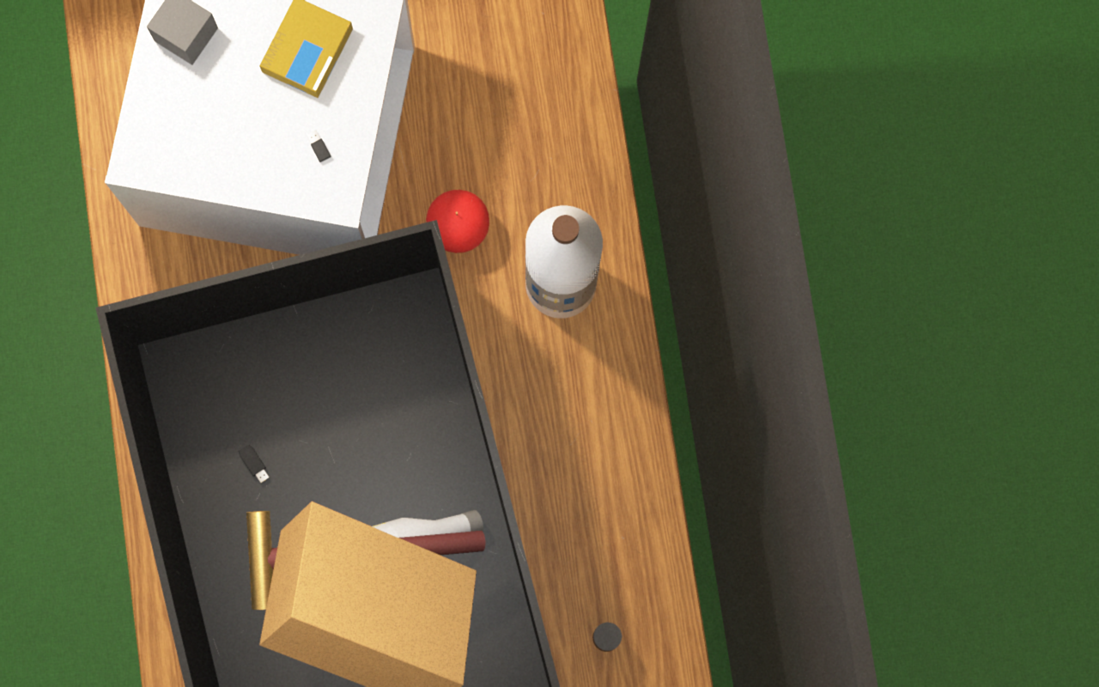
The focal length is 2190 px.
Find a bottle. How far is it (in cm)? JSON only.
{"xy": [562, 261], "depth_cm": 245.5}
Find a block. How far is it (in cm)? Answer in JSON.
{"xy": [182, 28], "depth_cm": 248.2}
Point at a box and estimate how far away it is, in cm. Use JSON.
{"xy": [367, 604], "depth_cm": 238.2}
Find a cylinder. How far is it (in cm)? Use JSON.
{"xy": [607, 636], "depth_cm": 260.4}
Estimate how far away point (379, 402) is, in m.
2.688
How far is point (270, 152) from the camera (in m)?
2.514
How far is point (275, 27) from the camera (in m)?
2.540
